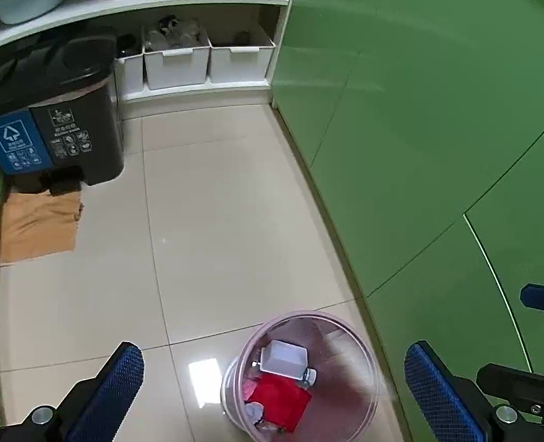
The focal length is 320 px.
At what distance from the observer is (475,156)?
14.55 inches

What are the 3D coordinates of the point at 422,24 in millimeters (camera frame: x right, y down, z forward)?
(232, -317, 395)

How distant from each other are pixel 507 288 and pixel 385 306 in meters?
0.32

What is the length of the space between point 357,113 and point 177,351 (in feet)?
2.06

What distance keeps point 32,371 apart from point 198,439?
0.42 meters

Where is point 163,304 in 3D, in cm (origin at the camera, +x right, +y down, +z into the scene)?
(-24.7, 18.4, 67.4)

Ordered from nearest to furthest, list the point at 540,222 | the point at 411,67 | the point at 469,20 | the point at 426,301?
the point at 540,222, the point at 469,20, the point at 411,67, the point at 426,301

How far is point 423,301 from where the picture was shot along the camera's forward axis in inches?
20.13

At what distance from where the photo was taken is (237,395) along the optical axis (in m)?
0.34

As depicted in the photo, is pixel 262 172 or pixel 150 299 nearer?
pixel 150 299

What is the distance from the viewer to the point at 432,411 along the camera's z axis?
0.08 meters

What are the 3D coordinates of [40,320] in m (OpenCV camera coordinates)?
(-0.555, 0.217, 0.588)

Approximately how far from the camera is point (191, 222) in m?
0.80

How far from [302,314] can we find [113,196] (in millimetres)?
644

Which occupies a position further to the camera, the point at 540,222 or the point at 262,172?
the point at 262,172

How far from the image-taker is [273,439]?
1.434ft

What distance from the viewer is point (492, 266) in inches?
14.30

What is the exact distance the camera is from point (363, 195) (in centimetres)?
65.7

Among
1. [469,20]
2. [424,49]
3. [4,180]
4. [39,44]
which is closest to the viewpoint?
[469,20]

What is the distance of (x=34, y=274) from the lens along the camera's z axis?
642 millimetres

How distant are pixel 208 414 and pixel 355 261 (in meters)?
0.47

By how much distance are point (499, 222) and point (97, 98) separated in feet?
2.58
